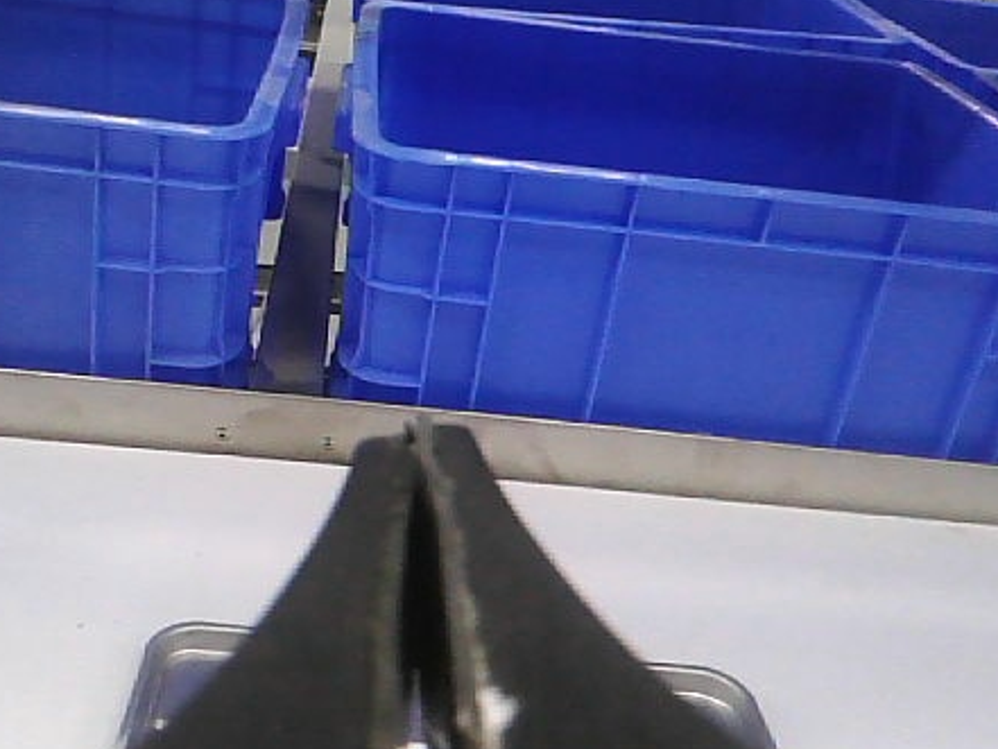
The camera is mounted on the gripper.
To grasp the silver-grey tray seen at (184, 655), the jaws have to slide left.
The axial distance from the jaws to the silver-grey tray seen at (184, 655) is 0.247 metres.
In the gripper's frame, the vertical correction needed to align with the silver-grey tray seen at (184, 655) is 0.242 metres down.
